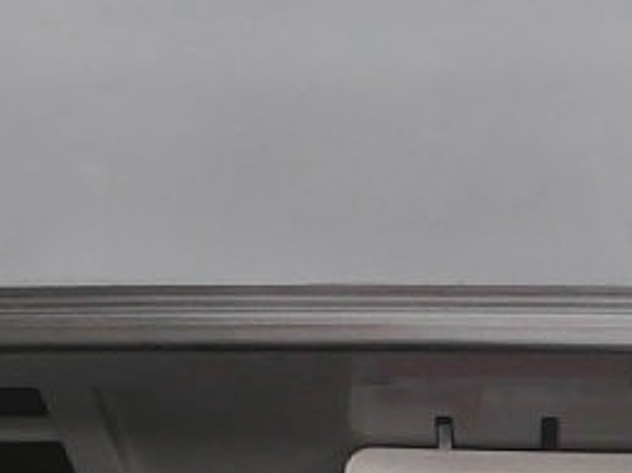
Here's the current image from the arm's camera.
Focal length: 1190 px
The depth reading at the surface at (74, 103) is 35.2 centimeters.
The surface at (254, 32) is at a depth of 33.8 centimeters.
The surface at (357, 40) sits 33.5 centimeters from the camera.
